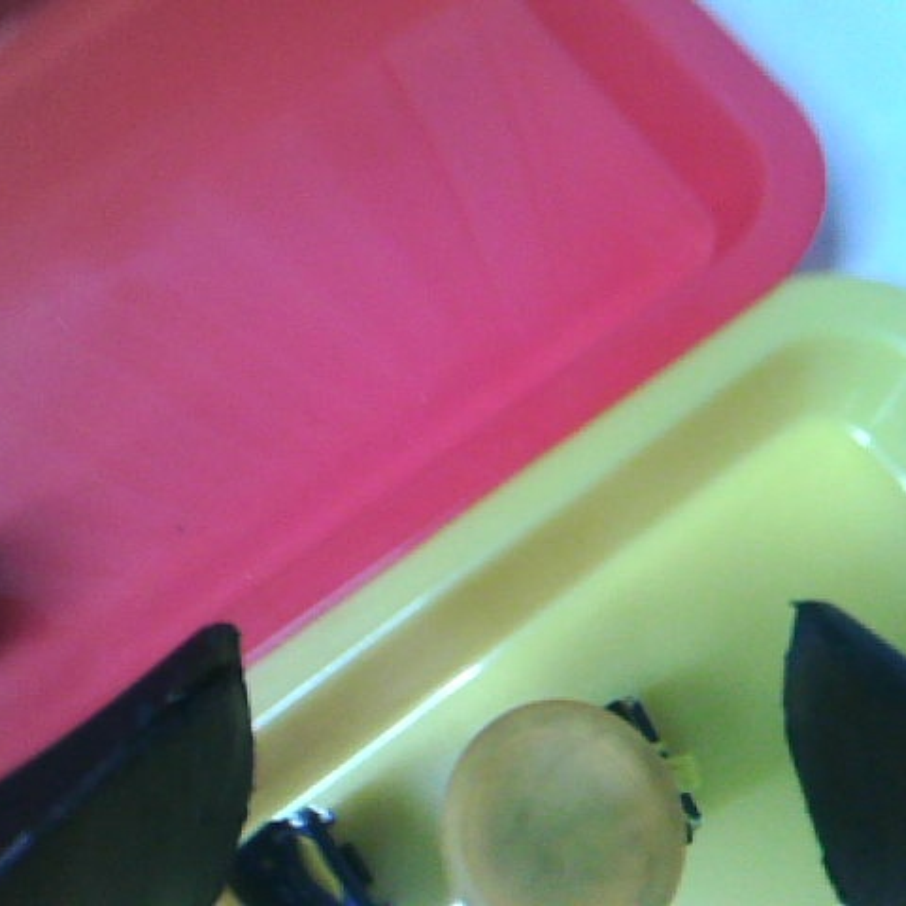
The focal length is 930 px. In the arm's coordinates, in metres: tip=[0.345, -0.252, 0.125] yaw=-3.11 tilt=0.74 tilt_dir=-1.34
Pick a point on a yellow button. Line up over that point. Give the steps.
Yellow button: at (561, 803)
Where the gripper would land: (573, 710)
Error right in the image ≈ -0.002 m
Error up in the image ≈ -0.014 m
Image right, in the arm's axes = (cos(yaw), sin(yaw)) = (cos(-3.11), sin(-3.11)) = (-1.000, -0.032)
Image up, in the arm's axes = (-sin(yaw), cos(yaw)) = (0.032, -1.000)
Move = error right · image right + error up · image up = -0.002 · (-1.000, -0.032) + (-0.014) · (0.032, -1.000) = (0.002, 0.014) m
Goal = tip + move = (0.345, -0.252) + (0.002, 0.014) = (0.347, -0.238) m
Distance to move = √(0.002² + 0.014²) = 0.014 m
Lined up already (within 0.02 m)? 0.014 < 0.02, so yes
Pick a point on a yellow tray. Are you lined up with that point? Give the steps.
Yellow tray: at (891, 474)
Where the gripper would land: (573, 710)
Error right in the image ≈ 0.069 m
Error up in the image ≈ 0.057 m
Image right, in the arm's axes = (cos(yaw), sin(yaw)) = (cos(-3.11), sin(-3.11)) = (-1.000, -0.032)
Image up, in the arm's axes = (-sin(yaw), cos(yaw)) = (0.032, -1.000)
Move = error right · image right + error up · image up = 0.069 · (-1.000, -0.032) + 0.057 · (0.032, -1.000) = (-0.067, -0.059) m
Goal = tip + move = (0.345, -0.252) + (-0.067, -0.059) = (0.278, -0.311) m
Distance to move = √((-0.067)² + (-0.059)²) = 0.089 m
Lined up (within 0.02 m)? 0.089 ≥ 0.02, so no
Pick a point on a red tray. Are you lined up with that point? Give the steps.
Red tray: at (289, 284)
Where the gripper would land: (573, 710)
Error right in the image ≈ -0.087 m
Error up in the image ≈ 0.127 m
Image right, in the arm's axes = (cos(yaw), sin(yaw)) = (cos(-3.11), sin(-3.11)) = (-1.000, -0.032)
Image up, in the arm's axes = (-sin(yaw), cos(yaw)) = (0.032, -1.000)
Move = error right · image right + error up · image up = -0.087 · (-1.000, -0.032) + 0.127 · (0.032, -1.000) = (0.091, -0.124) m
Goal = tip + move = (0.345, -0.252) + (0.091, -0.124) = (0.436, -0.376) m
Distance to move = √(0.091² + (-0.124)²) = 0.154 m
Lined up (within 0.02 m)? 0.154 ≥ 0.02, so no
